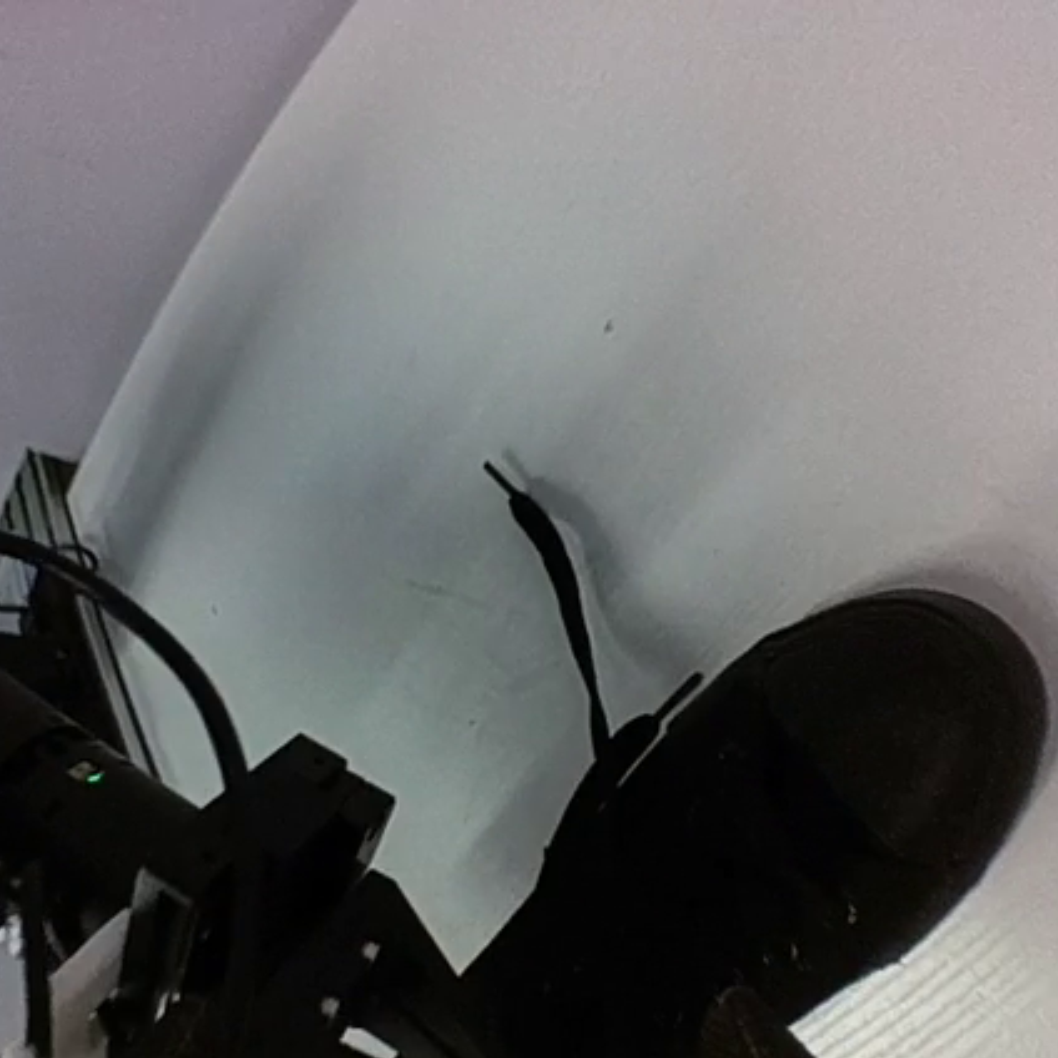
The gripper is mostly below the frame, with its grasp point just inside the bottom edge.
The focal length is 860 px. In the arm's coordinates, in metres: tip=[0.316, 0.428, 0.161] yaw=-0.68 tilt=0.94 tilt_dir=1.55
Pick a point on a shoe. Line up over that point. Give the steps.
Shoe: pixel (769, 847)
Going straight down, the gripper lands at: (798, 909)
Offset right in the image ≈ -0.007 m
Offset up in the image ≈ 0.015 m
Image right, in the arm's axes = (cos(yaw), sin(yaw)) = (cos(-0.68), sin(-0.68)) = (0.778, -0.629)
Image up, in the arm's axes = (-sin(yaw), cos(yaw)) = (0.629, 0.778)
Move = offset right × image right + offset up × image up = -0.007 × (0.778, -0.629) + 0.015 × (0.629, 0.778) = (0.004, 0.016) m
New position = tip + move = (0.316, 0.428) + (0.004, 0.016) = (0.320, 0.444) m
Length of the move = √(0.004² + 0.016²) = 0.016 m
Lined up before moving (within 0.02 m)? 0.016 < 0.02, so yes
